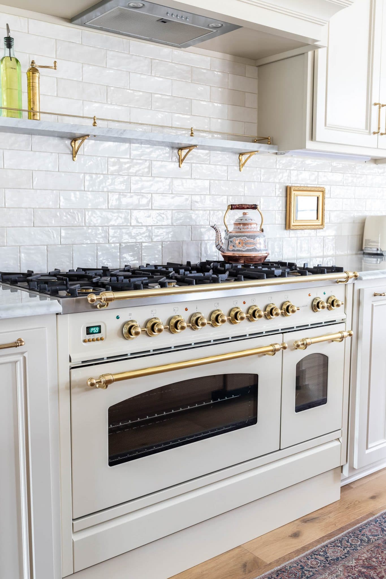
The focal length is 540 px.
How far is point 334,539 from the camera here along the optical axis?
81.8 inches

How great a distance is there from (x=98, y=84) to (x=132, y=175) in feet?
1.27

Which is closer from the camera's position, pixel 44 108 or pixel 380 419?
pixel 44 108

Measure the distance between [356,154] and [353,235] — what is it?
2.19 feet

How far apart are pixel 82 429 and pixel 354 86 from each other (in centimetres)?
207

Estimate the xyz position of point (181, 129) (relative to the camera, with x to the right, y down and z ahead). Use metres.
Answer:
(-0.05, -0.73, 2.49)

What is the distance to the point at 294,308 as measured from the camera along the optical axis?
6.66 feet

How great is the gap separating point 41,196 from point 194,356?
888 millimetres

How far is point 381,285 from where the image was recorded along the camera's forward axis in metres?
2.41

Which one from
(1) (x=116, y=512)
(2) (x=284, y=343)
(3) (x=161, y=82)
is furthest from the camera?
(3) (x=161, y=82)

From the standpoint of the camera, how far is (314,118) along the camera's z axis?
2.50 meters

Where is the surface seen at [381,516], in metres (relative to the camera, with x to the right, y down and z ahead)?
(0.77, 0.93, 2.23)

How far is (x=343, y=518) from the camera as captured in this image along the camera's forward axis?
224 cm

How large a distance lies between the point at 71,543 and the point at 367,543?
115 centimetres

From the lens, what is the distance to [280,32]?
221 centimetres

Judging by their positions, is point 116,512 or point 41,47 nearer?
point 116,512

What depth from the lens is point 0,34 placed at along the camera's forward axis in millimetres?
1970

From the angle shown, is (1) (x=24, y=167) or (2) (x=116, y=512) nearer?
(2) (x=116, y=512)

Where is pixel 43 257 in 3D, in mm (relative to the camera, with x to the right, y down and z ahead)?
(-584, -125, 2129)

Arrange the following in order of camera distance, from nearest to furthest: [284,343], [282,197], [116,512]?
[116,512] → [284,343] → [282,197]

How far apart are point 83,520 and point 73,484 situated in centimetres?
12

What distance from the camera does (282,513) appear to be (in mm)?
2170

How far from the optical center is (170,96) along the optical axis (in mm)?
2447
